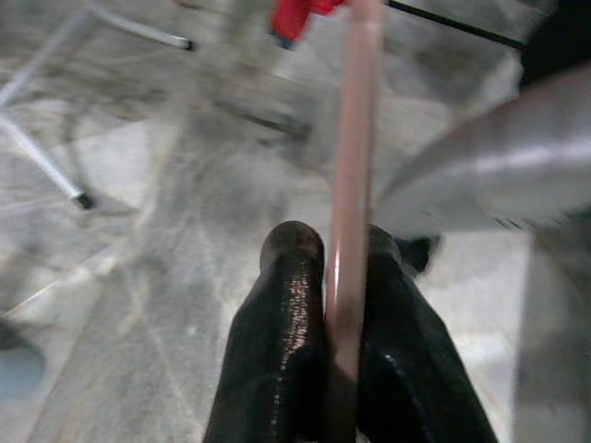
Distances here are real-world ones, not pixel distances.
The distance from the spot at pixel (273, 98) to the spot at pixel (229, 53) is 7 inches.
Between the pink bar at (345, 232) and the spot at pixel (559, 311), the nearer to the camera turns out to be the pink bar at (345, 232).
Measured from the camera, the farther of the spot at pixel (543, 383) and the spot at pixel (273, 98) is the spot at pixel (273, 98).
distance from the pink bar at (345, 232) to the spot at pixel (559, 311) is roughly 38 inches
The camera is separated from the spot at pixel (229, 53) by 39 inches.
In this image, the depth of the spot at pixel (213, 178) is roughly 34 inches.
The camera sees the spot at pixel (288, 86) at a depth of 38 inches.
Relative to the camera, the spot at pixel (112, 119) sits at a depth of 35 inches.
